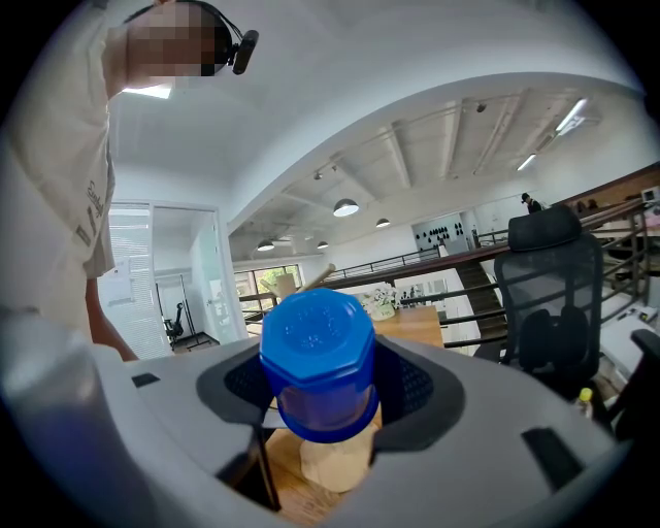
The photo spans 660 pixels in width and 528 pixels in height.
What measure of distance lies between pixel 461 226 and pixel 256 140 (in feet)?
24.543

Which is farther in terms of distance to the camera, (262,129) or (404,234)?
(404,234)

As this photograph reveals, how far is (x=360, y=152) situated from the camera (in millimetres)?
3338

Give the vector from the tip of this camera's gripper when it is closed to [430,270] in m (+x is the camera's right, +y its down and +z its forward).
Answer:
(0.626, 0.009, 0.772)

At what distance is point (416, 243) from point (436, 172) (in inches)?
111.23

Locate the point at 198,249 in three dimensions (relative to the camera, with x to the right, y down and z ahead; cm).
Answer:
(-251.4, -22.4, 240.9)

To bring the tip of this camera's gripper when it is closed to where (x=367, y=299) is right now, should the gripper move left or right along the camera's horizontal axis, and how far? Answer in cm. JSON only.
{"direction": "right", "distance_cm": 19.9}

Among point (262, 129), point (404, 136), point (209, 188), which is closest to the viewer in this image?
point (262, 129)

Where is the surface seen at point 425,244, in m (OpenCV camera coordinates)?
(4.164, -0.710, 6.293)

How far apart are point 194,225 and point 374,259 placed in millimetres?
6151

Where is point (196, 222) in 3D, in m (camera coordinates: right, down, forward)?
(-2.263, -0.648, 2.082)

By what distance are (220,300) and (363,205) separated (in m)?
5.825

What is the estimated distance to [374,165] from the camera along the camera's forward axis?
3.981 meters

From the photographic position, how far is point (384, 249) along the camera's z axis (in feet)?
20.949

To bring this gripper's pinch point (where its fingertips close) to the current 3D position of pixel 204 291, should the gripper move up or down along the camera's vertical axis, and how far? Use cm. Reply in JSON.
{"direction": "down", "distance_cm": 52.3}

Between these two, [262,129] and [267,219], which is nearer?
[262,129]

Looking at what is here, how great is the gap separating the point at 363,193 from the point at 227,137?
441.6 cm

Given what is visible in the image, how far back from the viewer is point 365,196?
5506 millimetres

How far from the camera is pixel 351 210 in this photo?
3.022 m

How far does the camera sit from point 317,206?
5508mm

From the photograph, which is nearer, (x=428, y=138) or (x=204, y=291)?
(x=204, y=291)

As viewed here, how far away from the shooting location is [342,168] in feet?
11.948

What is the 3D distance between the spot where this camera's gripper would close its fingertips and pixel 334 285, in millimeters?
1170

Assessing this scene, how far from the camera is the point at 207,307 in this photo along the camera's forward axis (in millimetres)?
2483

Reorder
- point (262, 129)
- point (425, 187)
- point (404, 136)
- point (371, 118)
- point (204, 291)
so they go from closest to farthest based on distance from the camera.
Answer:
1. point (371, 118)
2. point (262, 129)
3. point (204, 291)
4. point (404, 136)
5. point (425, 187)

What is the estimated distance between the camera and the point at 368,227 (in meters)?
6.385

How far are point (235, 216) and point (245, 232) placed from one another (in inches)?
137.60
